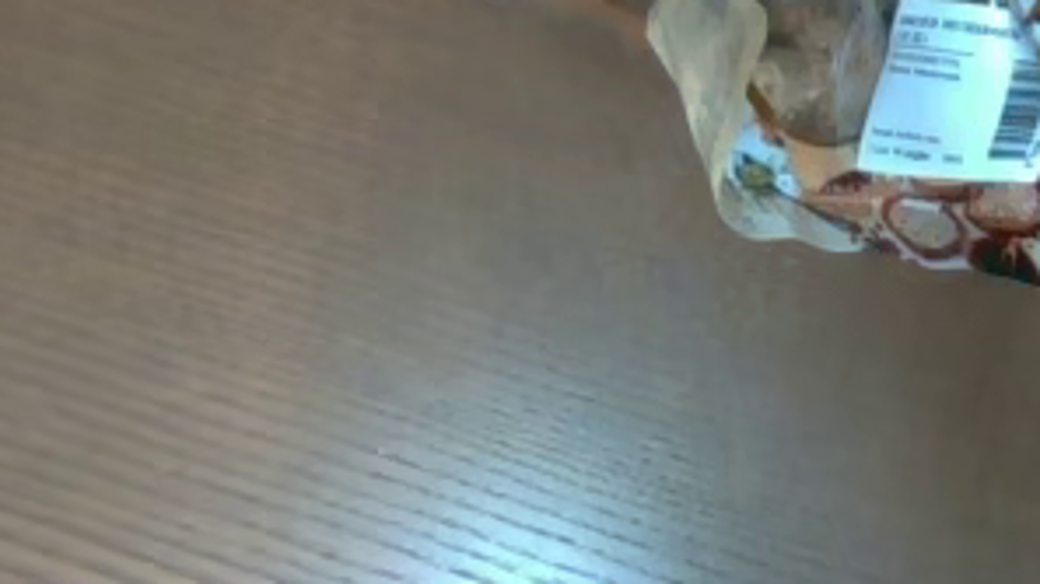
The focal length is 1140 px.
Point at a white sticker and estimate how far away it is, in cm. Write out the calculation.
Position in the image: (964, 96)
Edges: (952, 181), (970, 4)
Size in the image = √((970 - 952)² + (181 - 4)²) = 178 px
True size ≈ 4.0 cm
Depth = focal length × true size / size in the image = 1140 × 4.0 / 178 = 25.6 cm
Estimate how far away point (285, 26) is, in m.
0.293
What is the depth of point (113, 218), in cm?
29.8
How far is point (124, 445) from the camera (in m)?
0.303
